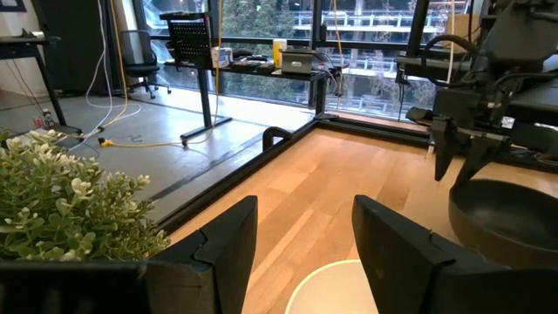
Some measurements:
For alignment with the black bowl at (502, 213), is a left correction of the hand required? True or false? False
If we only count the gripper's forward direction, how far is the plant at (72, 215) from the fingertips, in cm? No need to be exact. Something like 6 cm.
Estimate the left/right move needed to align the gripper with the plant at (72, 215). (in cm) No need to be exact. Roughly 14 cm to the left for the plant at (72, 215).
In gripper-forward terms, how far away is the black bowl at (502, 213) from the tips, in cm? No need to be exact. 25 cm in the pointing direction.
